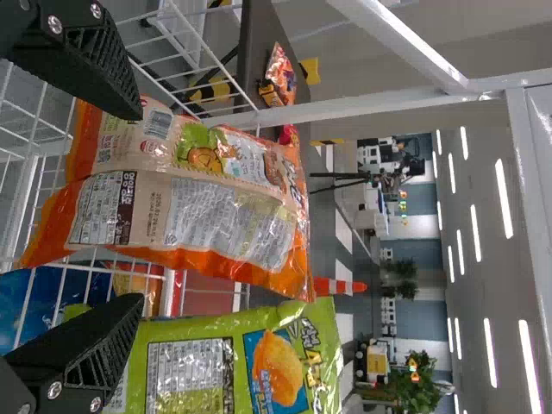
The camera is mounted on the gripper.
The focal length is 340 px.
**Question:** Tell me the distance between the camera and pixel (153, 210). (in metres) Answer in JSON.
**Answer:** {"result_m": 0.245}

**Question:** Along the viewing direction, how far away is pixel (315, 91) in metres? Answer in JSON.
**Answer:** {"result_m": 2.084}

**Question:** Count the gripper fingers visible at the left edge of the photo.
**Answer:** Two

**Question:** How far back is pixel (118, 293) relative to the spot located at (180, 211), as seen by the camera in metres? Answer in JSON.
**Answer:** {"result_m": 0.088}

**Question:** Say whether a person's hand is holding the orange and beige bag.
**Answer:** No

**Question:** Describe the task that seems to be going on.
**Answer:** The gripper seems to be picking up or placing a snack bag at a white wire rack.

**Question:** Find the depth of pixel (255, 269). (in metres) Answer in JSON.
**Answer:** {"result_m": 0.293}

